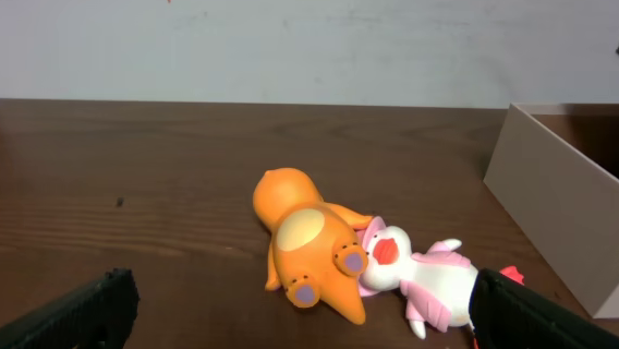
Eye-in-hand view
Prompt: How far do I shift left or right to line up with the white duck toy at pixel (434,276) in cm?
Response: Right: 9.9 cm

Prompt: Is the orange toy at pixel (318,259) on the left or right of the gripper as seen in the photo?
Response: Right

Prompt: How far away does the orange toy at pixel (318,259) sit from the point where this was shot in cm?
Response: 24.5 cm

Prompt: Find the distance between the white duck toy at pixel (434,276) and the camera. [cm]
Response: 25.7 cm

